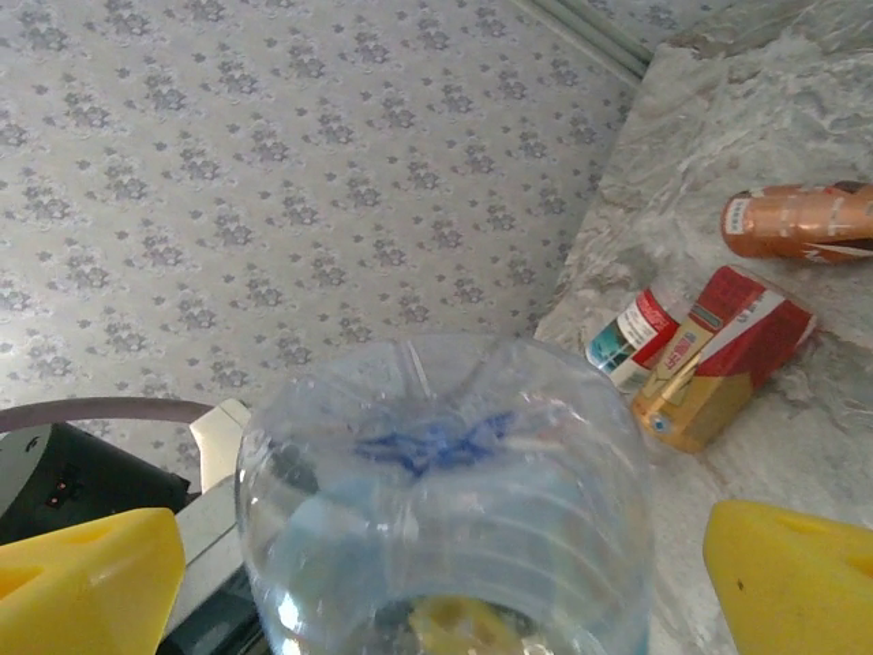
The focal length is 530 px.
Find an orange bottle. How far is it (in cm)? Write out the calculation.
Location: (798, 221)
Endpoints: (796, 186), (796, 258)
Apparent span = 258 - 186 = 72 px
True span ≈ 5.2 cm
Depth = focal length × true span / apparent span = 530 × 5.2 / 72 = 38.3 cm
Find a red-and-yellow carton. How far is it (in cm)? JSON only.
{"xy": [716, 358], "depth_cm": 38.5}
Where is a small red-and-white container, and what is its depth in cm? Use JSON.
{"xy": [629, 333], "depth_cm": 47.5}
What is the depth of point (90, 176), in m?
0.61
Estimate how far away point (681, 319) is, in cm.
44.3
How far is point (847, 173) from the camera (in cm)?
41.4
